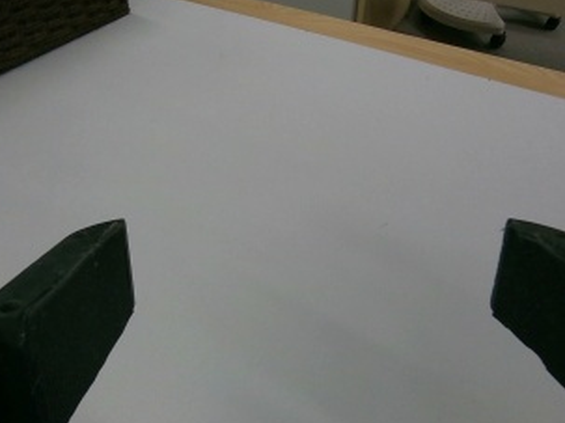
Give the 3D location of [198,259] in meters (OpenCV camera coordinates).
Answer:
(-0.051, 0.029, 0.244)

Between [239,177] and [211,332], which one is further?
[239,177]

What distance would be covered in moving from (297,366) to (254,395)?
0.03 metres

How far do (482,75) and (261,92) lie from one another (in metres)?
0.23

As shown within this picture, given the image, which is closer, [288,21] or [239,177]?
[239,177]

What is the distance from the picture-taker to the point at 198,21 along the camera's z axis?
0.48 metres

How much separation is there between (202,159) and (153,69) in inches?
6.10

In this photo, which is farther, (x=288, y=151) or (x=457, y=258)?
(x=288, y=151)

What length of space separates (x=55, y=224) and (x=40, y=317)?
23.3 cm

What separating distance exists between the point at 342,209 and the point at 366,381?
113 millimetres

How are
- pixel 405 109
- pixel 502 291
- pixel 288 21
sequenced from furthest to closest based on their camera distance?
pixel 288 21, pixel 405 109, pixel 502 291

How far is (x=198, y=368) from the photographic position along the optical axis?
0.657 feet

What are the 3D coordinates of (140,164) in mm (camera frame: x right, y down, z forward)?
(-107, -35, 304)

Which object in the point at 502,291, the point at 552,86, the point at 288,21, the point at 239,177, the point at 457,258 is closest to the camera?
the point at 502,291

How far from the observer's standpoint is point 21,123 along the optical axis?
343 mm

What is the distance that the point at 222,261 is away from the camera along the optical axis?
0.799 feet

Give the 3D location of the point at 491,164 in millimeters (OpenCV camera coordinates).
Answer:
(153, -34, 299)

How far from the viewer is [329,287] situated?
23.1 cm

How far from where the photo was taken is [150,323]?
0.710 ft

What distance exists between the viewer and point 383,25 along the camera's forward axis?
5.425 ft

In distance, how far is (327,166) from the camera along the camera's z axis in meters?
0.30

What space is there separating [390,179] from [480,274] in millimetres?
89

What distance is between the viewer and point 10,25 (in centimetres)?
38.7
